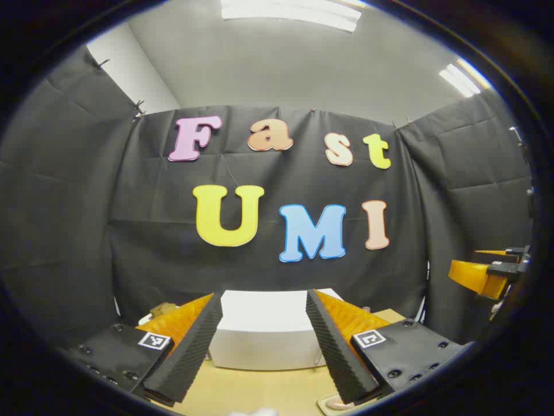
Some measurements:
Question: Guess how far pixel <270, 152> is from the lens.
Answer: 98.0 centimeters

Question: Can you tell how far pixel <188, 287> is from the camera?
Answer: 72.5 centimeters

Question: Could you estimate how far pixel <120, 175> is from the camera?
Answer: 72.0 centimeters

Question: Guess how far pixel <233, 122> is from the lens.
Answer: 100.2 centimeters

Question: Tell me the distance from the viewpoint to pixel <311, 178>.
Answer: 98.1 centimeters

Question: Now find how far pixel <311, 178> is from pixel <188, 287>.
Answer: 89.4 centimeters

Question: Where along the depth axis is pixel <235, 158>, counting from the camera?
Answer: 94.1 centimeters

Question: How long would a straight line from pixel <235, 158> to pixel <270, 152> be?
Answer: 19.4 centimeters

